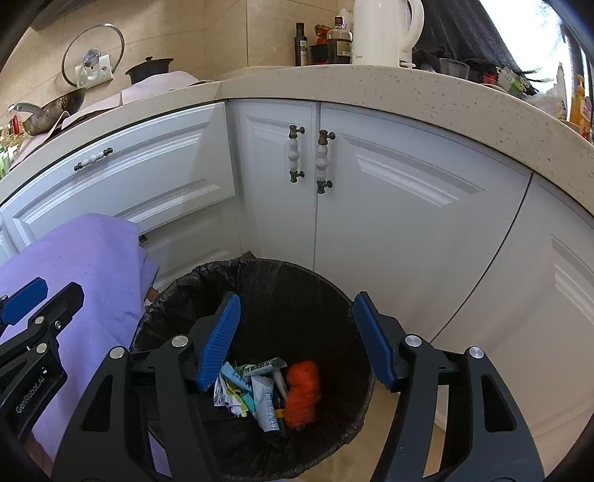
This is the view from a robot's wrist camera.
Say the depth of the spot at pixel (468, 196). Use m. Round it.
Relative to the camera, the spot at pixel (468, 196) sits at a depth of 0.22 m.
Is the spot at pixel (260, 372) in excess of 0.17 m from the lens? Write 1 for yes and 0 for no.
1
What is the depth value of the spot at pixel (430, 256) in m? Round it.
From the viewpoint of this photo, the spot at pixel (430, 256) is 0.30 m away.
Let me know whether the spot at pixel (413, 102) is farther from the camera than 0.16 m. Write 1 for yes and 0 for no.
1
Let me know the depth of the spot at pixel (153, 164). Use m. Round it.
The range from the camera to the spot at pixel (153, 164) is 0.50 m.
